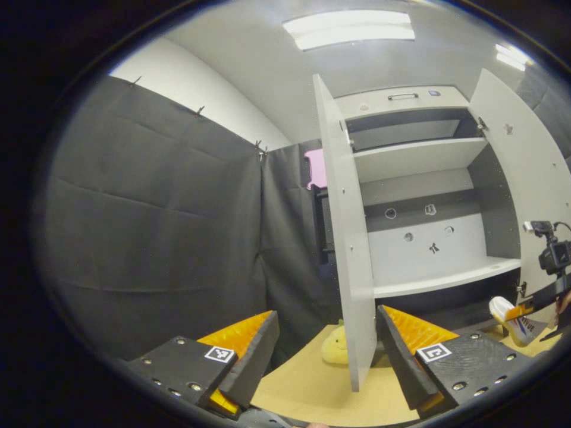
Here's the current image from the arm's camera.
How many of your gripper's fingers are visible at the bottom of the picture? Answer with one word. Two
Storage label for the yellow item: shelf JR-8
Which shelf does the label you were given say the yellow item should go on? The label says the yellow item should go on shelf JR-8.
please estimate depth for the yellow plush toy at <335, 346>
A rough figure will do. The range from the camera to the yellow plush toy at <335, 346> is 523 mm.
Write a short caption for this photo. A robot gripper faces an open white and grey cabinet standing beside black curtains.
camera to pixel <157, 214> distance pls
A rough figure will do. The camera sees pixel <157, 214> at a depth of 731 mm.
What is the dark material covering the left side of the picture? It is a black fabric curtain.
